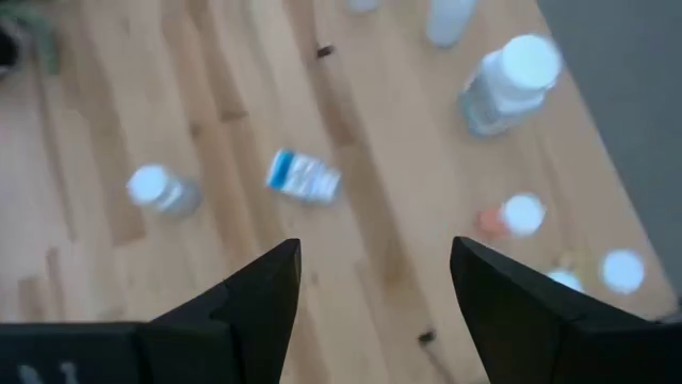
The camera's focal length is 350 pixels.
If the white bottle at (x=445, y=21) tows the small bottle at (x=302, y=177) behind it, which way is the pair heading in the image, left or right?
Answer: Right.
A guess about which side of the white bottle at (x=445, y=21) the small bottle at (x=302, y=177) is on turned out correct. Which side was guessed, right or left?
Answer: Left.
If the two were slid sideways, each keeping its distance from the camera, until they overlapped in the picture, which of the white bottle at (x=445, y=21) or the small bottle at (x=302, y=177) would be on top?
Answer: The white bottle.
